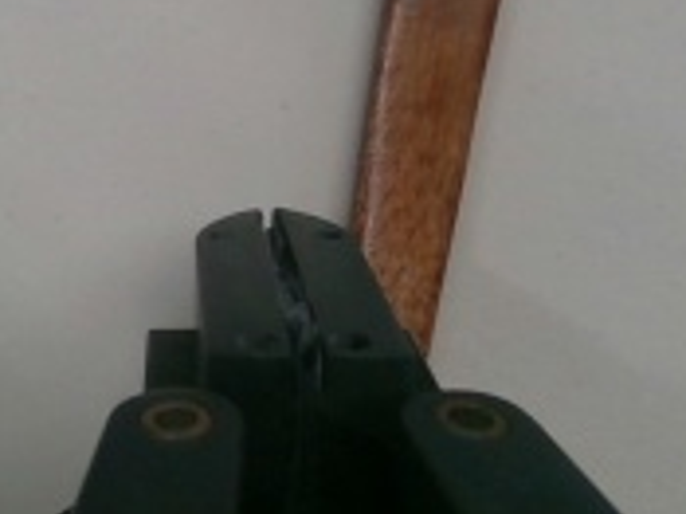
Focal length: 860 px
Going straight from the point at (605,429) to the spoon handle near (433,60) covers 55 millimeters.
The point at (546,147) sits 127 millimeters from the camera.
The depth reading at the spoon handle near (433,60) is 125 millimeters.
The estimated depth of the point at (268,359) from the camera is 74 millimeters.
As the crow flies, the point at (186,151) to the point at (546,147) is 52 millimeters.
